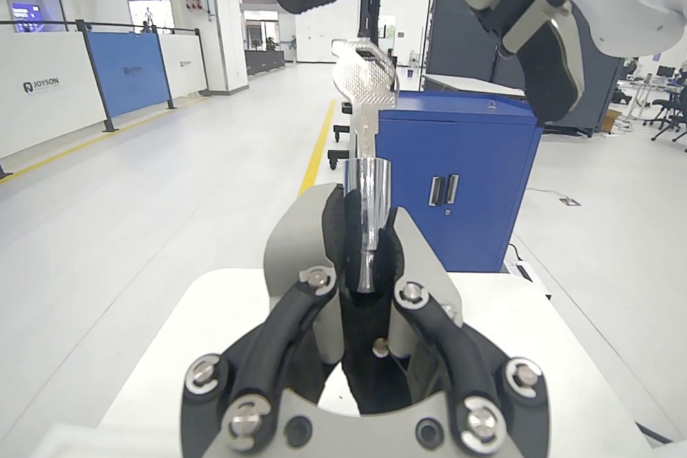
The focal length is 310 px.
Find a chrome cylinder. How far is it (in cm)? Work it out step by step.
Pixel: (366, 177)
Edges: (367, 157), (367, 292)
Size in the image = 292 - 157 = 135 px
Real size ≈ 5.0 cm
Distance from the camera = focal length · real size / size in the image = 310 · 5.0 / 135 = 11.5 cm
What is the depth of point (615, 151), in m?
3.655
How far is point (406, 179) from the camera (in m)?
1.055
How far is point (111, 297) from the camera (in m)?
1.249
